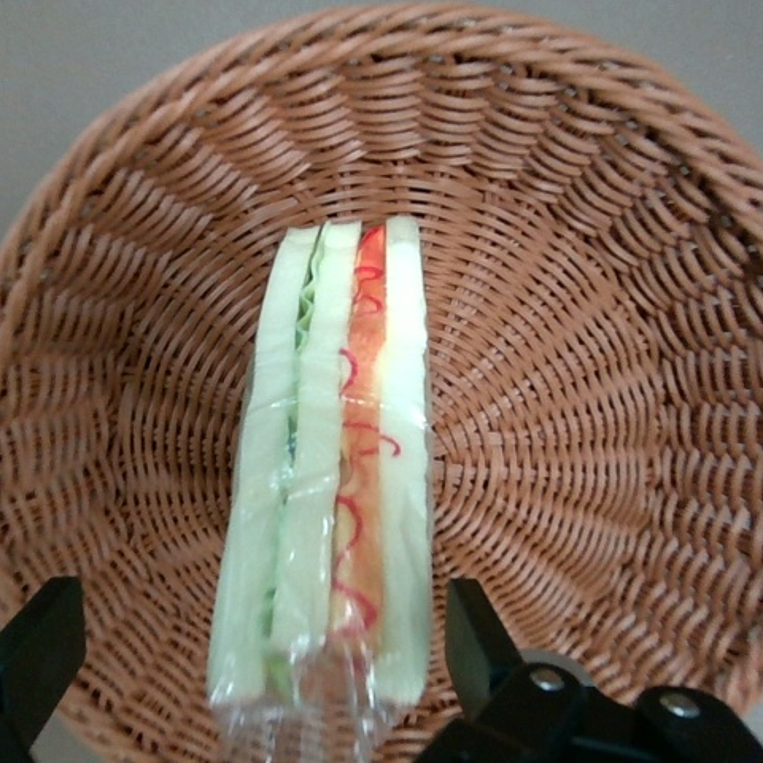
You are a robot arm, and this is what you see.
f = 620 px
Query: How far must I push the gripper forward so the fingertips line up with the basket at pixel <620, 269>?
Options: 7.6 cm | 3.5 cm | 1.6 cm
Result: 7.6 cm
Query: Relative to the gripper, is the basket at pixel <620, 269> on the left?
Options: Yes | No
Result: No
